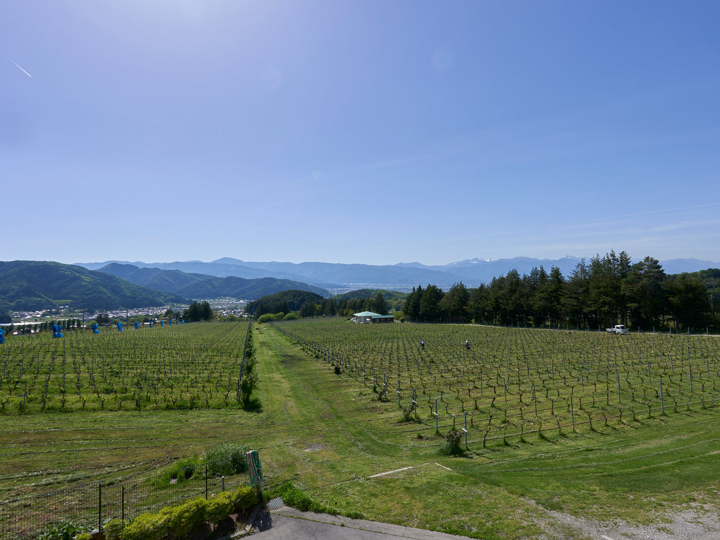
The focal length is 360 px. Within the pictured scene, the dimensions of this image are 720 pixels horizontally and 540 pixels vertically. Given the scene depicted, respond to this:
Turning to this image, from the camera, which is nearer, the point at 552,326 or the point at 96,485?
the point at 96,485

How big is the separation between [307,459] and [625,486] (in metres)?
9.87

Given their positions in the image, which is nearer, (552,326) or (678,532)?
(678,532)

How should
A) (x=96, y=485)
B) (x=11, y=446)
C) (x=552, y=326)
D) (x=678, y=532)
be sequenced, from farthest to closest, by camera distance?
1. (x=552, y=326)
2. (x=11, y=446)
3. (x=96, y=485)
4. (x=678, y=532)

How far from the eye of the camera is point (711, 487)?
960cm

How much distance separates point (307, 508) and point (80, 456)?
425 inches

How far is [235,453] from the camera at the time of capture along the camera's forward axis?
11.7 metres

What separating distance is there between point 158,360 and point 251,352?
31.3ft

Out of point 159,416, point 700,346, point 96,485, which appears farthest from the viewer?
point 700,346

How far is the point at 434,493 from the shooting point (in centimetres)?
967

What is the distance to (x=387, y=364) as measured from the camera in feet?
109

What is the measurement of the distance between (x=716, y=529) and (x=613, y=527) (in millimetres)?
2164

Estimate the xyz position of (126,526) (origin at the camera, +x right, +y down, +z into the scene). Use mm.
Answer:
(-4932, 5462, 7621)

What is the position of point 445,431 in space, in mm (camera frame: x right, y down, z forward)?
(3740, 7119, 15640)

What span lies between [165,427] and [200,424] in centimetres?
160

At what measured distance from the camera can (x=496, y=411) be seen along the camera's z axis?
18.2 metres

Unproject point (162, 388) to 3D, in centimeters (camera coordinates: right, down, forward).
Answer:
(-1374, 836, 2507)

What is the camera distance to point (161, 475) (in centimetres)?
1123

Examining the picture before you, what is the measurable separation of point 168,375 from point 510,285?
68.4 m

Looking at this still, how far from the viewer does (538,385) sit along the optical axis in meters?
23.0

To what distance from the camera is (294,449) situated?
47.2ft

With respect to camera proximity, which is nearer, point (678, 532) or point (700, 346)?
point (678, 532)

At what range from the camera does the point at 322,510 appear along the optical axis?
8990 mm
